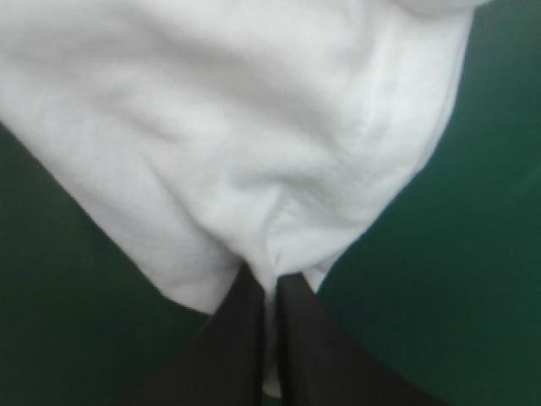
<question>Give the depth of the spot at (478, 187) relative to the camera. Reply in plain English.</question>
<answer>The depth is 101 mm.</answer>
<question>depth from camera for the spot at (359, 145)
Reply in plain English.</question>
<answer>Its depth is about 94 mm.</answer>
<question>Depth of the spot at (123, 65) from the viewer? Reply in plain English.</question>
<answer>Depth: 91 mm.</answer>
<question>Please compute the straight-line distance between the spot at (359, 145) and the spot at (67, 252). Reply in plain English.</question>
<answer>It's about 77 mm.</answer>
